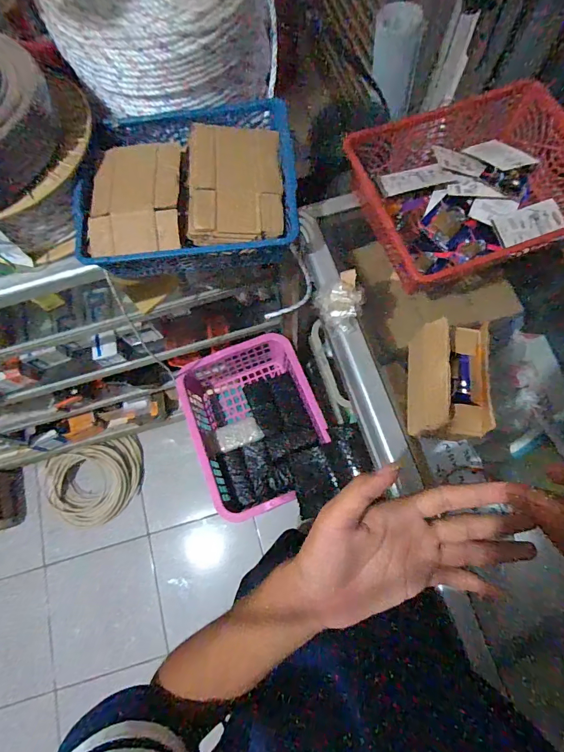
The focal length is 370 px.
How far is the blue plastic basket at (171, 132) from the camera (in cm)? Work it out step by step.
Edge pixels: (73, 188), (296, 188)
Physical size ≈ 31.9 cm
Apparent size = 296 − 73 = 223 px
Distance = focal length × physical size ÷ apparent size = 370 × 31.9 ÷ 223 = 52.9 cm
